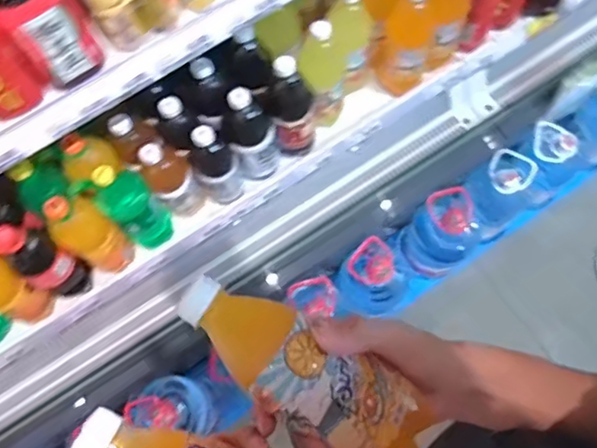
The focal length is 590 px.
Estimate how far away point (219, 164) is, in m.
1.052
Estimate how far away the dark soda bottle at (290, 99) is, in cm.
110.1
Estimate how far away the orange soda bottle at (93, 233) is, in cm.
104.5
